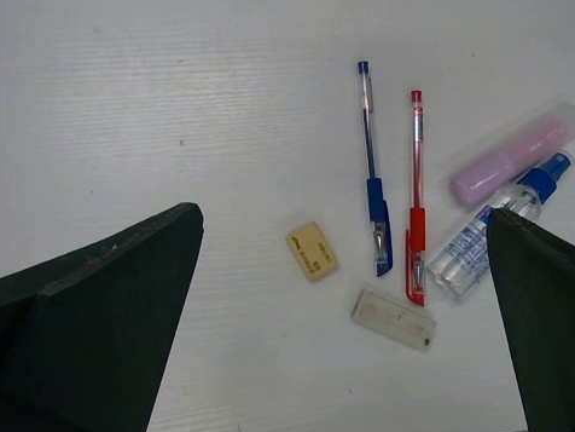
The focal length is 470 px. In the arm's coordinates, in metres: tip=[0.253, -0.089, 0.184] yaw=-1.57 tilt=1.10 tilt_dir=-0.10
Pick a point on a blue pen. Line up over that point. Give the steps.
Blue pen: pixel (373, 180)
Spot straight below the gripper: (304, 237)
Offset right in the image ≈ 0.046 m
Offset up in the image ≈ 0.038 m
Image right, in the arm's axes = (cos(yaw), sin(yaw)) = (cos(-1.57), sin(-1.57)) = (0.001, -1.000)
Image up, in the arm's axes = (-sin(yaw), cos(yaw)) = (1.000, 0.001)
Move = offset right × image right + offset up × image up = 0.046 × (0.001, -1.000) + 0.038 × (1.000, 0.001) = (0.038, -0.046) m
Target = tip + move = (0.253, -0.089) + (0.038, -0.046) = (0.291, -0.135) m
Length of the move = √(0.038² + (-0.046)²) = 0.060 m
Lined up before moving (within 0.02 m)? 0.060 ≥ 0.02, so no
